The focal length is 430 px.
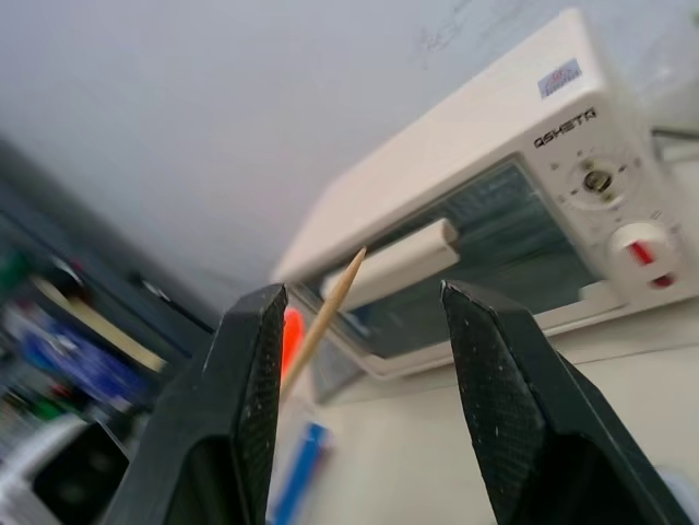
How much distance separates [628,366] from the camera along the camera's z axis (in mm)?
323

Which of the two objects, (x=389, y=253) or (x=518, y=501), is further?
(x=389, y=253)

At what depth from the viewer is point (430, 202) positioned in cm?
31.8

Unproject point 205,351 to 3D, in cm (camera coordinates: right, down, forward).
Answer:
(-2.2, 1.4, 6.9)

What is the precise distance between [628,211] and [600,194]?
22 mm

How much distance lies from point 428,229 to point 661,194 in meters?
0.143

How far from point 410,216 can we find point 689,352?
0.217 m

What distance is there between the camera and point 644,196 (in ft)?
0.875

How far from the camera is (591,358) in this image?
0.351 m

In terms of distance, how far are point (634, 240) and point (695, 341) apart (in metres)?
0.089

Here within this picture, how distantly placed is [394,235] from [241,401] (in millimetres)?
294

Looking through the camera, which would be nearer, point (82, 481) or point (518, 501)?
point (518, 501)

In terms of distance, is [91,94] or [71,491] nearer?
[71,491]

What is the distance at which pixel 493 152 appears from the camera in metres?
0.277

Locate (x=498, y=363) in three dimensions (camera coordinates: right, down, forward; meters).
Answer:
(0.026, 0.017, 0.072)

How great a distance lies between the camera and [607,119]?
0.246 m

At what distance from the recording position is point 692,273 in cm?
28.6

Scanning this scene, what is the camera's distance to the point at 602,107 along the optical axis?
0.797 ft

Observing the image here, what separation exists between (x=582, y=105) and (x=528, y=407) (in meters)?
0.239

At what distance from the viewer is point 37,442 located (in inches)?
7.92

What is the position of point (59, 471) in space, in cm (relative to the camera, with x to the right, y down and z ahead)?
(-12.6, 9.4, 19.1)

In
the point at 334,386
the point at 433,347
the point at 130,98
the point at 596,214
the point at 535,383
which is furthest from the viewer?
the point at 130,98

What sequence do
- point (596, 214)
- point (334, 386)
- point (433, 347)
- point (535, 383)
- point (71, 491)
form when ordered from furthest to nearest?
point (334, 386) → point (433, 347) → point (596, 214) → point (71, 491) → point (535, 383)
